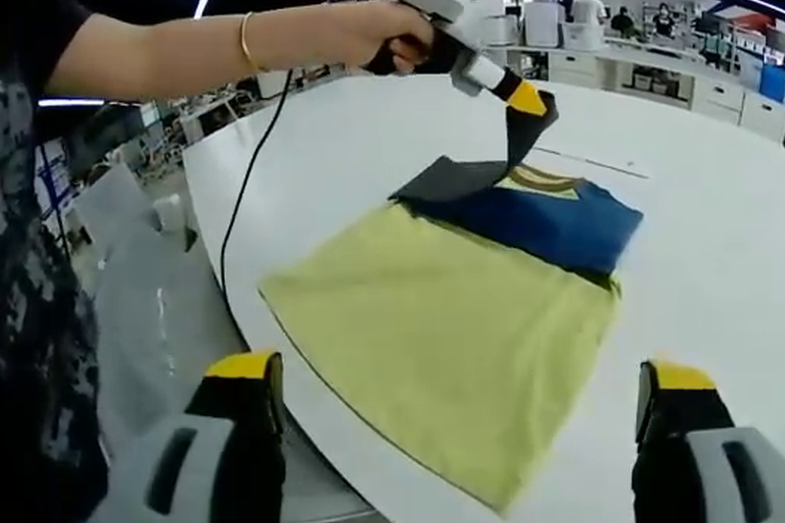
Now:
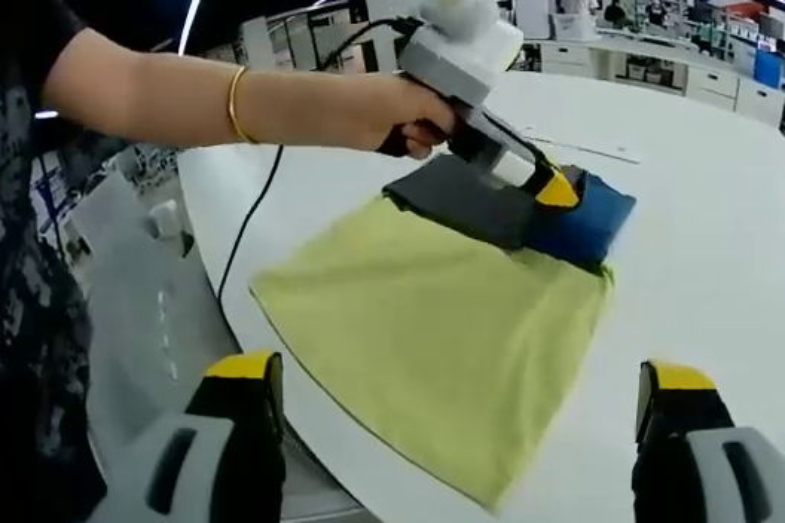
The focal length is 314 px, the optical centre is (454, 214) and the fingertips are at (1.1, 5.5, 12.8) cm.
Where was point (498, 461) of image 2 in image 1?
[508, 465]
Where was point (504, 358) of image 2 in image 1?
[514, 365]
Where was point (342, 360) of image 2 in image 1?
[353, 363]
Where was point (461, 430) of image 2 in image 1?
[472, 434]
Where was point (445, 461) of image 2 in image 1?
[455, 464]
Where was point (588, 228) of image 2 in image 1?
[595, 241]
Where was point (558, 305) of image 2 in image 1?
[567, 315]
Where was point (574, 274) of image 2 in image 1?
[583, 286]
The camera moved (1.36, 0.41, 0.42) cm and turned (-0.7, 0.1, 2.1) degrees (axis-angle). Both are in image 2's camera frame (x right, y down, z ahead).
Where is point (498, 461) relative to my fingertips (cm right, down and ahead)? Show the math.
In image 1: (508, 465)
Lens distortion: too large to triangulate
Estimated depth ≈ 16.5 cm
Right of the camera ≈ 3.0 cm
Down from the camera ≈ 16.9 cm
Offset = (right, down, depth) - fingertips = (3.0, 16.9, 16.5) - (1.1, 5.5, 12.8) = (1.9, 11.4, 3.7) cm
Between the fingers? no
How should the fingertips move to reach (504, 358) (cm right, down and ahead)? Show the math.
In image 1: (514, 365)
Lens distortion: too large to triangulate
Estimated depth ≈ 23.3 cm
Right of the camera ≈ 4.0 cm
Down from the camera ≈ 11.7 cm
Offset = (right, down, depth) - fingertips = (4.0, 11.7, 23.3) - (1.1, 5.5, 12.8) = (2.9, 6.2, 10.5) cm
Between the fingers? no
